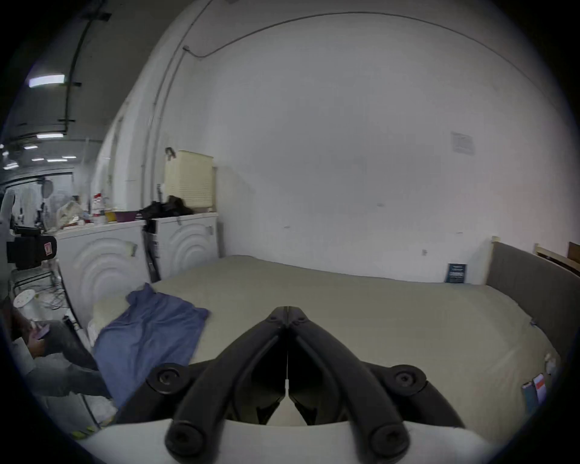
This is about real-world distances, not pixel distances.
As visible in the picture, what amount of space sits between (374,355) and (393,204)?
0.885m

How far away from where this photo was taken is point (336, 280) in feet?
3.149

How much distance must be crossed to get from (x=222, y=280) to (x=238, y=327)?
40.9 centimetres

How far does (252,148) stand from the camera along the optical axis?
4.199 ft

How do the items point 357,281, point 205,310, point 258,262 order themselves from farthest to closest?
point 258,262, point 357,281, point 205,310

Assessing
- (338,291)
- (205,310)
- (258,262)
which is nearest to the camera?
(205,310)

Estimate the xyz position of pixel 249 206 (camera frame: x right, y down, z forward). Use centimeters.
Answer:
(-32.7, -21.1, 135.5)

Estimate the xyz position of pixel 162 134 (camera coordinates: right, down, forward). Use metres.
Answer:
(-1.462, -1.122, 1.396)

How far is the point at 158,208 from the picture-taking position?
915mm

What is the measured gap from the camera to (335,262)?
3.752 ft

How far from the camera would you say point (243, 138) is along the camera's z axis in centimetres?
129.8

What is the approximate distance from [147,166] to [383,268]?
2358mm

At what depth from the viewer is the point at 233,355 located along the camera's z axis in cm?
5.7

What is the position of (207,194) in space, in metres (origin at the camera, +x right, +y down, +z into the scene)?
(-0.706, -0.317, 1.334)

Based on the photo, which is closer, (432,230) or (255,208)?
(432,230)

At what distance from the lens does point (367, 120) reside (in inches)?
36.59

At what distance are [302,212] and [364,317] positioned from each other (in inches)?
31.37

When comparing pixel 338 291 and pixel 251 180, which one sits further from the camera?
pixel 251 180

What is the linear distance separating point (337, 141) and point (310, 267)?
2.967 feet

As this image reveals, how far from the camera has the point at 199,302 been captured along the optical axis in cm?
63.3

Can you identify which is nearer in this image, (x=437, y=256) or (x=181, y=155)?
(x=437, y=256)

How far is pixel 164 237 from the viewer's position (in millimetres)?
889

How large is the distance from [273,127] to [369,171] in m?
0.799
